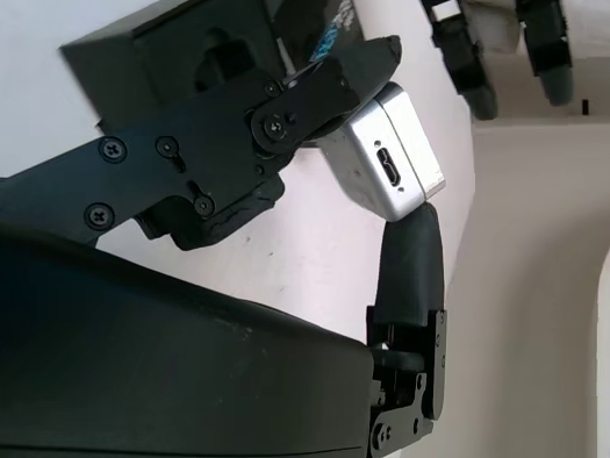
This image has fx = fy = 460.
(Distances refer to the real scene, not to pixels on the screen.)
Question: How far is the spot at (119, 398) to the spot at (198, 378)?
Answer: approx. 11 mm

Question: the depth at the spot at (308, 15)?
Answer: approx. 255 mm

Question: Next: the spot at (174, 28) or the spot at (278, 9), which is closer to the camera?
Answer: the spot at (174, 28)

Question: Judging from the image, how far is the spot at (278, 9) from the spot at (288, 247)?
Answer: approx. 163 mm

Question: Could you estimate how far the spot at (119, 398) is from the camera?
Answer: approx. 56 mm

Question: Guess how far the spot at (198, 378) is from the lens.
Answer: approx. 64 mm

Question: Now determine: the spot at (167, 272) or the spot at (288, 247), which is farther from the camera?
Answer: the spot at (288, 247)

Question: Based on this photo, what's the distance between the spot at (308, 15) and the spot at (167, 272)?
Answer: approx. 159 mm

